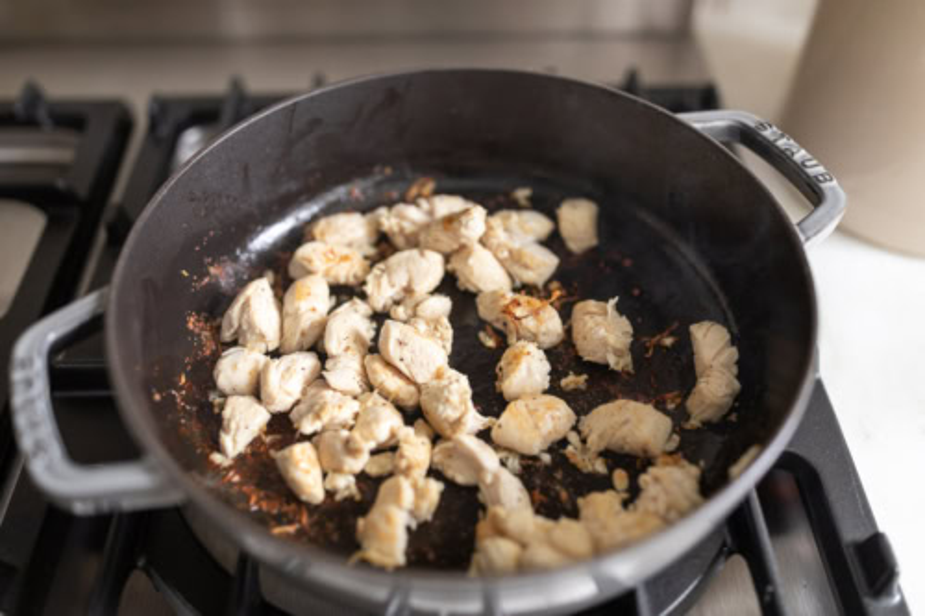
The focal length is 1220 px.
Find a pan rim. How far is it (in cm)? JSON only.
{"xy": [439, 579], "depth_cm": 41.6}
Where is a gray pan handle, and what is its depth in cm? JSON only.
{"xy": [49, 437], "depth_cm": 43.7}
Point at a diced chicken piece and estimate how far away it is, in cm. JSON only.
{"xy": [713, 372], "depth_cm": 54.0}
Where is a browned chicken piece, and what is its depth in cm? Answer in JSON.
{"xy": [626, 428], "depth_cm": 51.9}
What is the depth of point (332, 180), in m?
0.631
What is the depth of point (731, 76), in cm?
72.2
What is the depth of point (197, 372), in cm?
55.9
